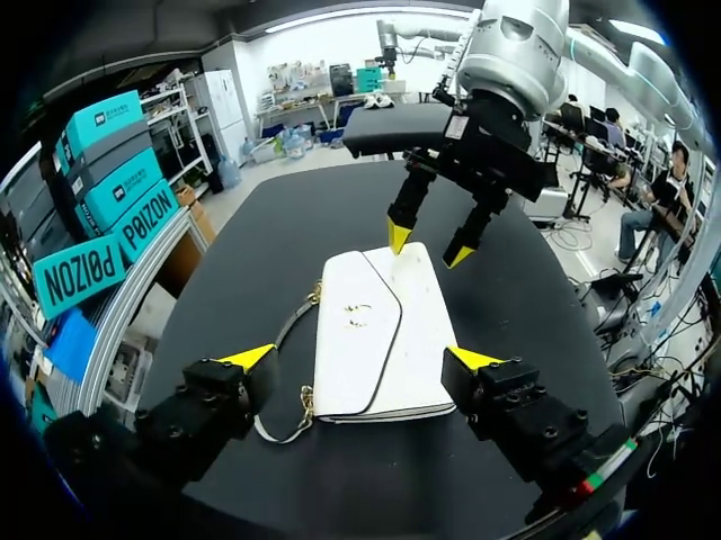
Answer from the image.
As far as I can tell, point [296, 237] is 17.8 inches from the camera.
Between the small metal clasp at [359, 315] and point [456, 170], the object deeper in the scene is the small metal clasp at [359, 315].
The segment joining point [278, 137] and the small metal clasp at [359, 315] has a length of 161.8 inches.
The depth gap between point [322, 467] and the farther point [278, 137] is 127.3 inches.
Point [335, 348] sits 8.9 inches from the camera.
Looking through the camera, point [379, 223] is about 17.8 inches away.
In the real scene, point [456, 170] and point [296, 237] are separated by 13.1 inches, point to point.
In this image, the depth of point [362, 91] is roughly 134.4 inches.
